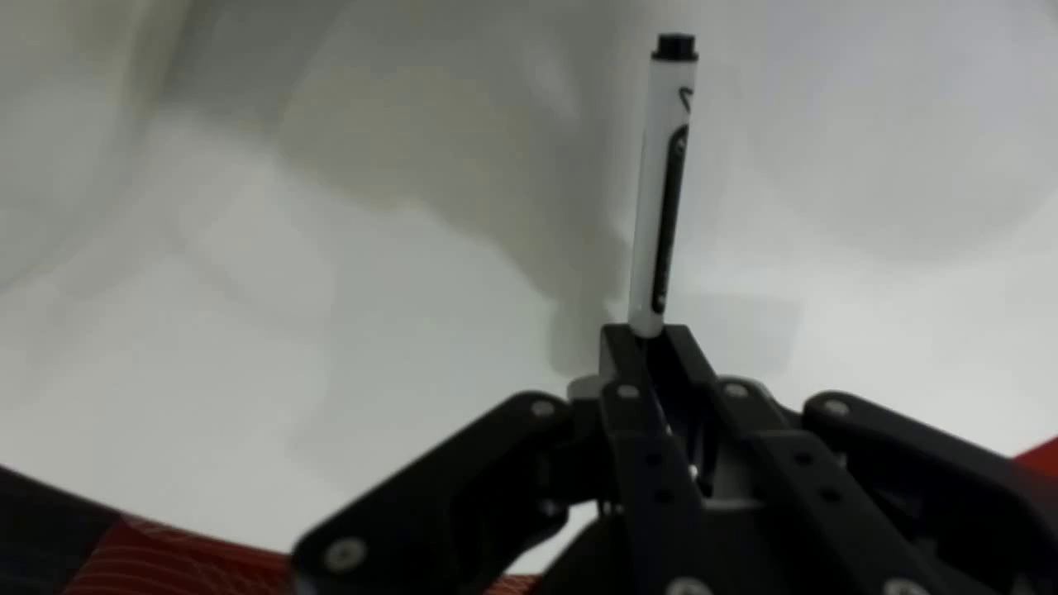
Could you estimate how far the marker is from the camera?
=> 12.3 cm
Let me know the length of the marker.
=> 7.4 cm
